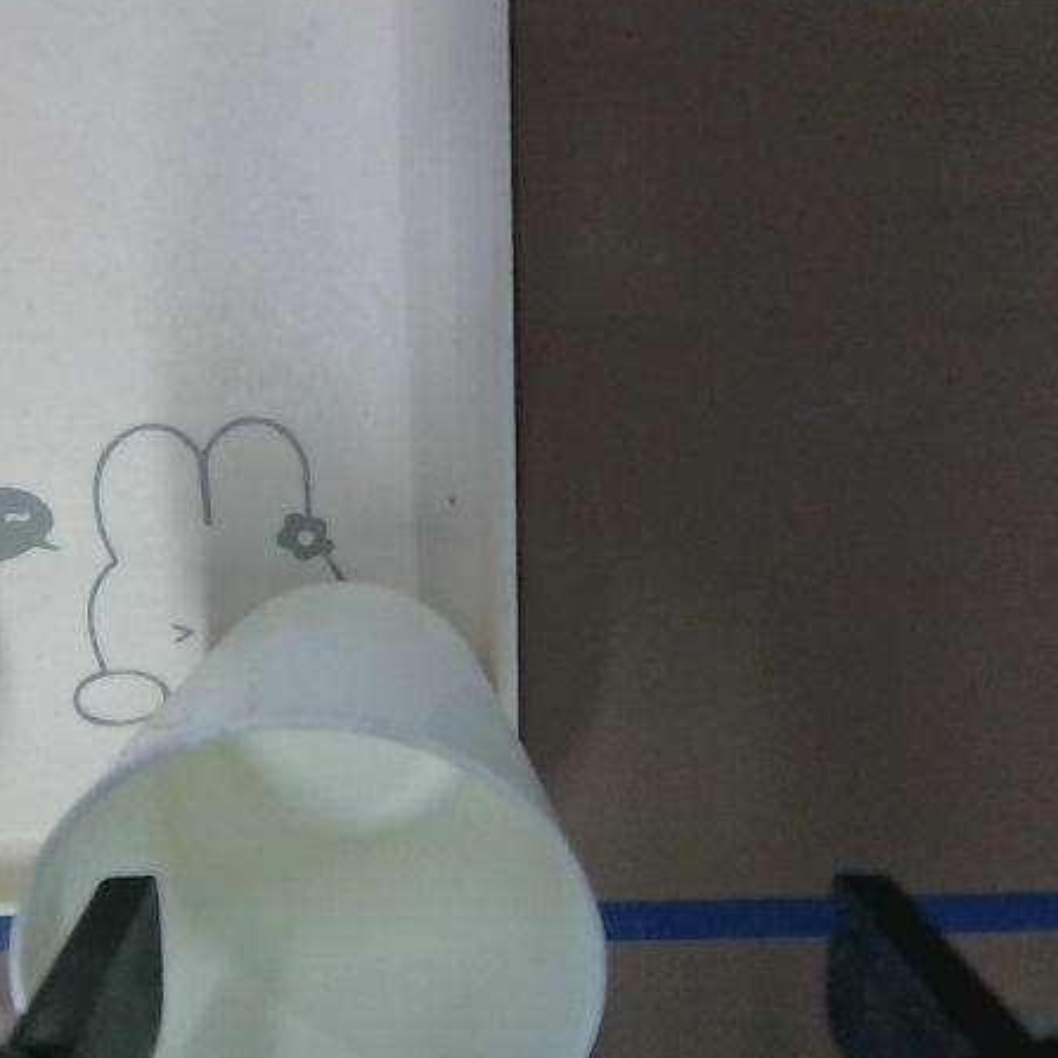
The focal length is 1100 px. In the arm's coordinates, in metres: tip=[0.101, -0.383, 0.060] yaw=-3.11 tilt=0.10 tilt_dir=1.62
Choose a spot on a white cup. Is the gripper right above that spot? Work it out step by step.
White cup: at (334, 841)
Going straight down, the gripper lands at: (482, 716)
Offset right in the image ≈ -0.031 m
Offset up in the image ≈ -0.026 m
Image right, in the arm's axes = (cos(yaw), sin(yaw)) = (cos(-3.11), sin(-3.11)) = (-1.000, -0.032)
Image up, in the arm's axes = (-sin(yaw), cos(yaw)) = (0.032, -1.000)
Move = offset right × image right + offset up × image up = -0.031 × (-1.000, -0.032) + (-0.026) × (0.032, -1.000) = (0.030, 0.027) m
Target = tip + move = (0.101, -0.383) + (0.030, 0.027) = (0.131, -0.356) m
Distance to move = √(0.030² + 0.027²) = 0.040 m
Lined up (within 0.02 m)? 0.040 ≥ 0.02, so no
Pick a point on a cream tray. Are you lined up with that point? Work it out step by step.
Cream tray: at (320, 216)
Going straight down, the gripper lands at: (482, 716)
Offset right in the image ≈ -0.028 m
Offset up in the image ≈ 0.100 m
Image right, in the arm's axes = (cos(yaw), sin(yaw)) = (cos(-3.11), sin(-3.11)) = (-1.000, -0.032)
Image up, in the arm's axes = (-sin(yaw), cos(yaw)) = (0.032, -1.000)
Move = offset right × image right + offset up × image up = -0.028 × (-1.000, -0.032) + 0.100 × (0.032, -1.000) = (0.031, -0.099) m
Target = tip + move = (0.101, -0.383) + (0.031, -0.099) = (0.132, -0.482) m
Distance to move = √(0.031² + (-0.099)²) = 0.104 m
Lined up (within 0.02 m)? 0.104 ≥ 0.02, so no
